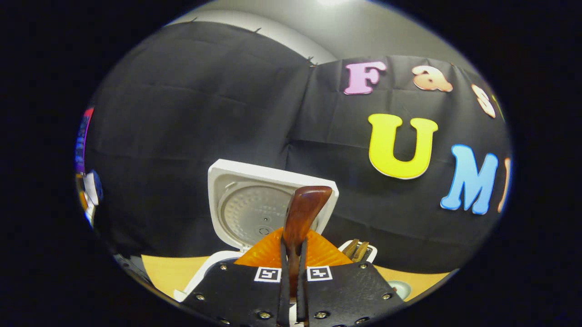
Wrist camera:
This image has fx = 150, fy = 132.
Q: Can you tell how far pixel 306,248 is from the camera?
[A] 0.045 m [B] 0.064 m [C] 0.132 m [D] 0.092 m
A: [D] 0.092 m
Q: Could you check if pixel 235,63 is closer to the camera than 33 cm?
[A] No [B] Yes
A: [A] No
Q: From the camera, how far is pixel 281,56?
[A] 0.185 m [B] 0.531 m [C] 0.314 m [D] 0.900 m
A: [D] 0.900 m
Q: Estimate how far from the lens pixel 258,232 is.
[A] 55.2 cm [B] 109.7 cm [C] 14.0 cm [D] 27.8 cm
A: [D] 27.8 cm
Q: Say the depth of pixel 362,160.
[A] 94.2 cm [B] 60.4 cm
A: [B] 60.4 cm
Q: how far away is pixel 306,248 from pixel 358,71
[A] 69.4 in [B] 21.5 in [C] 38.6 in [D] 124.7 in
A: [C] 38.6 in
